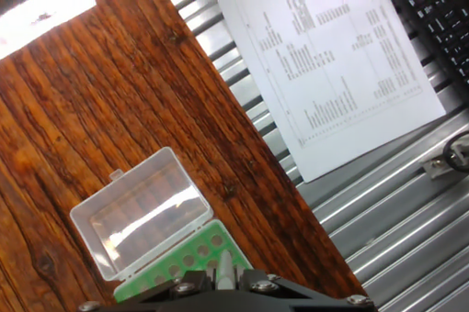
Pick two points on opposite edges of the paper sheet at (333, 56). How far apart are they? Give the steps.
Actual span ≈ 21.0 cm
Edge pixels: (261, 92), (400, 23)
Span in the image = √((400 − 261)² + (92 − 23)²) = 155 px
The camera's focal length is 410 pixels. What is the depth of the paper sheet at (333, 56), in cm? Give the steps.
Distance from the camera = focal length × actual span / span in the image = 410 × 21.0 / 155 = 55.5 cm
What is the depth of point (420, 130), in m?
0.559
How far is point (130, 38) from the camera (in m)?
0.535
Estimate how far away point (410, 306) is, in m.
0.553
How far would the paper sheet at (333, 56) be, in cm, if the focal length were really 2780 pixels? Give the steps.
Distance from the camera = focal length × actual span / span in the image = 2780 × 21.0 / 155 = 376.6 cm
